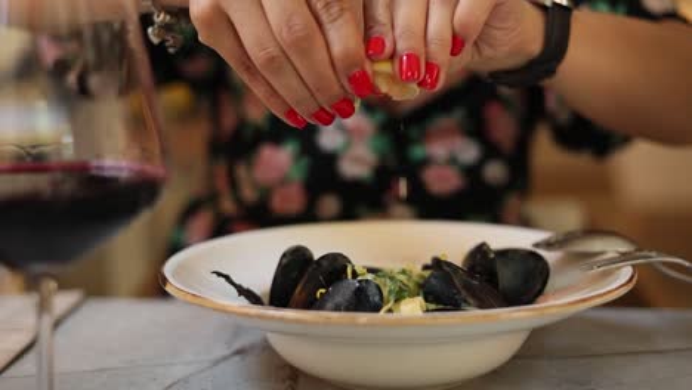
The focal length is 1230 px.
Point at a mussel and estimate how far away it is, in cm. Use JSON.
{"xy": [510, 272], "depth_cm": 75.2}
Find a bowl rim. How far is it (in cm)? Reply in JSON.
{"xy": [389, 318], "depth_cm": 64.2}
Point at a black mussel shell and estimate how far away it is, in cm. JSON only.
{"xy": [459, 288], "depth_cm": 69.8}
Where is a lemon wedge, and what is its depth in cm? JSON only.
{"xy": [392, 81], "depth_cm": 75.2}
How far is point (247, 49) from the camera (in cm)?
76.0
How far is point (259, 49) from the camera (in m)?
0.754
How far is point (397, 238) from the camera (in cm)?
88.5
